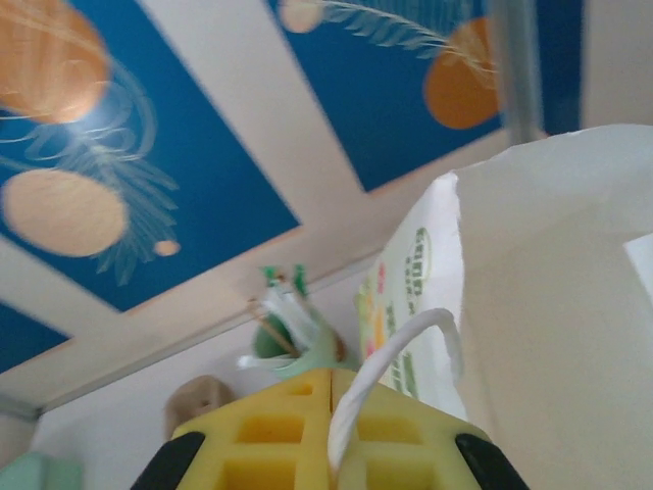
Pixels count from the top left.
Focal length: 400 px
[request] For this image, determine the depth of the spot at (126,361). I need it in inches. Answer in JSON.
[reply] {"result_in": 35.7}
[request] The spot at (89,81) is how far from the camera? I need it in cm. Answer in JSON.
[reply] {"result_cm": 50.4}
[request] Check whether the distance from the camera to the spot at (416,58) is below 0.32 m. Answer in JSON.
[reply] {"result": false}
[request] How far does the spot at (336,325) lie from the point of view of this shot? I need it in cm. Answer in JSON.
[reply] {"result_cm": 72.0}
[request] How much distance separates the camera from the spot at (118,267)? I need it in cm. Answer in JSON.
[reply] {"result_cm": 72.0}
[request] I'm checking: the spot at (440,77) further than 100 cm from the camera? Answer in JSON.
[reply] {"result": false}
